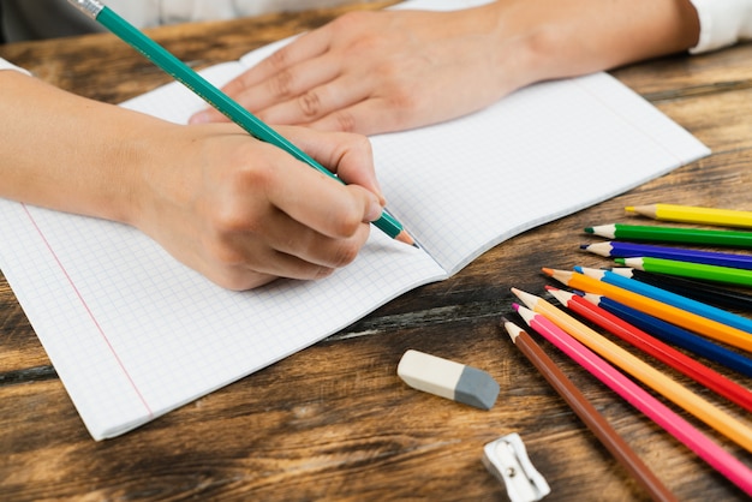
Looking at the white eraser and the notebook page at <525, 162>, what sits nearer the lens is the white eraser.
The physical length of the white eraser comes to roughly 4.3 centimeters.
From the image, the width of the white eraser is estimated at 1.6 centimeters.
